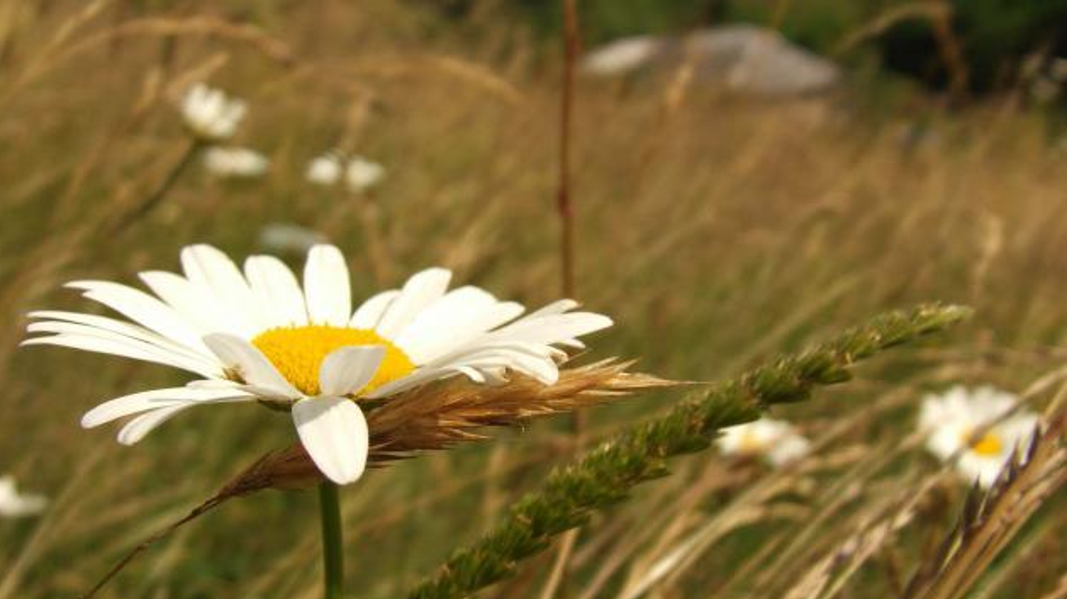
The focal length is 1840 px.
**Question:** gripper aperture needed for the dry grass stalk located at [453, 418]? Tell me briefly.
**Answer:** Roughly 5 mm.

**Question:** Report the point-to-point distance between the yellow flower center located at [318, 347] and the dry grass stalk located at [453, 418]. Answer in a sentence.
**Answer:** It's about 27 mm.

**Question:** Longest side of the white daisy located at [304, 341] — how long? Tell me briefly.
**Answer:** Roughly 52 mm at its longest.

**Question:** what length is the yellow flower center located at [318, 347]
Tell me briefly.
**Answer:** around 15 mm

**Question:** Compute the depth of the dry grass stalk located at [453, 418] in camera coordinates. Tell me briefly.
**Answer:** About 141 mm from the camera.

